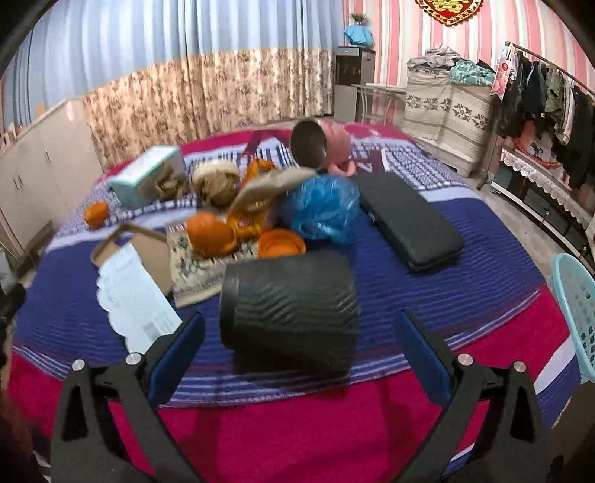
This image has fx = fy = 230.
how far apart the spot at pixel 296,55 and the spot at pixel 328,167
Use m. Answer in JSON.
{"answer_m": 2.636}
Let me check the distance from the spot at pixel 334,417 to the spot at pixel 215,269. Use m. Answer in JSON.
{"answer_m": 0.146}
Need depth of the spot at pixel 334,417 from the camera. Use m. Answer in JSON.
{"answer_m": 0.108}
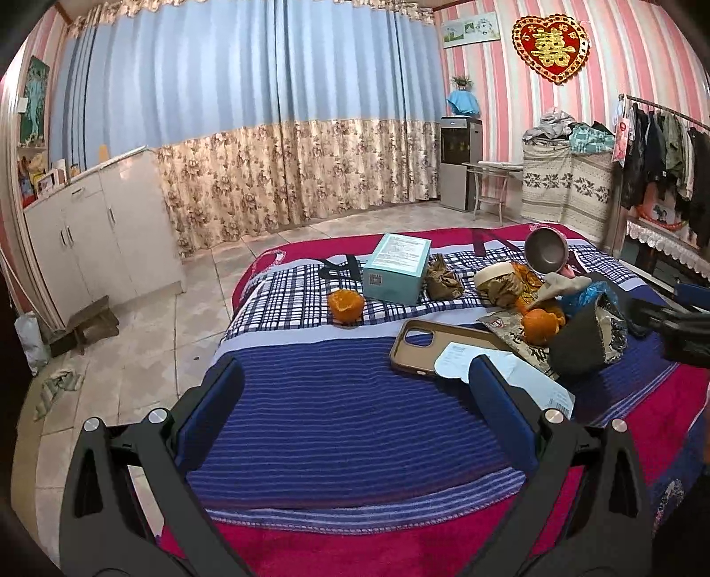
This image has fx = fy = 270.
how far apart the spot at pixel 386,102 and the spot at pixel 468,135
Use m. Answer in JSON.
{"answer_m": 0.897}
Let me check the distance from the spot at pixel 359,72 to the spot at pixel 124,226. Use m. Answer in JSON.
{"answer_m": 2.332}
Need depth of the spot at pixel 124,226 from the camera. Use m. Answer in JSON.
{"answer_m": 1.162}
